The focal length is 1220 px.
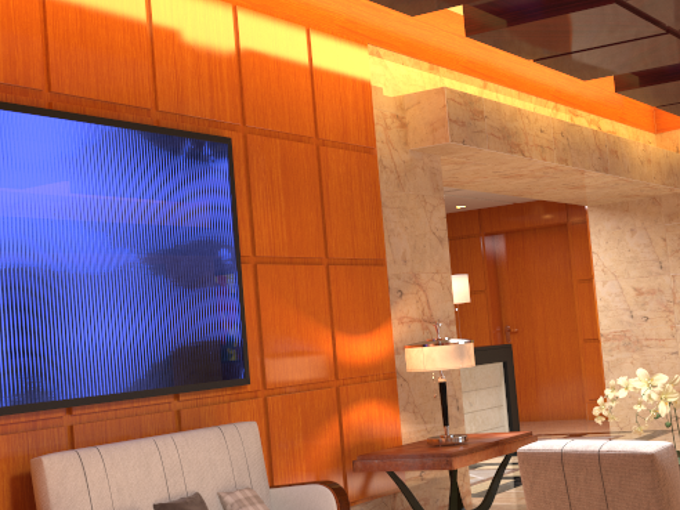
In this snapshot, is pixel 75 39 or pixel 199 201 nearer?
pixel 75 39

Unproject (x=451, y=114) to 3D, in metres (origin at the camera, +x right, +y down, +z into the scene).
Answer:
(0.84, -1.06, 9.15)

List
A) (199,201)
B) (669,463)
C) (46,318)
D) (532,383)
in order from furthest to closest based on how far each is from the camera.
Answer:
(532,383) > (199,201) > (46,318) > (669,463)

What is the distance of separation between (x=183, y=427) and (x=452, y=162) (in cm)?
424

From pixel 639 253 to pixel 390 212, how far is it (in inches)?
257

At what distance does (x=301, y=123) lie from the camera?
315 inches

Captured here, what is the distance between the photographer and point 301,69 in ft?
26.5

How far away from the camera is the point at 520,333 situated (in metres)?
17.2

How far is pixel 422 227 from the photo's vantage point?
367 inches

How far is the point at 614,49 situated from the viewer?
348 inches

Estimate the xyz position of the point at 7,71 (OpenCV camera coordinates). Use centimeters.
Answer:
(-159, -88, 590)

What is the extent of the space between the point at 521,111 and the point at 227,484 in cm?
500

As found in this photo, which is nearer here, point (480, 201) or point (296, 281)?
point (296, 281)

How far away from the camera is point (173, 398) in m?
6.65

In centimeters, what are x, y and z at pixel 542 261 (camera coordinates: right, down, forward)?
(284, 10, 1706)

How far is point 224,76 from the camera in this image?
24.1 ft

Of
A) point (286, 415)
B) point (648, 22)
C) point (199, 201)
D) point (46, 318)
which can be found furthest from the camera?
point (648, 22)

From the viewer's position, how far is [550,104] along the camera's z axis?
465 inches

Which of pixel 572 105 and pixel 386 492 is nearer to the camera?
pixel 386 492

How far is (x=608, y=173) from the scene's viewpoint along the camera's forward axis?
1194cm

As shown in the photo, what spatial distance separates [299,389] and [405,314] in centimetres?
153

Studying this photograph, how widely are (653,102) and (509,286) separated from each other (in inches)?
252

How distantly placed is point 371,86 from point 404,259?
1291 mm
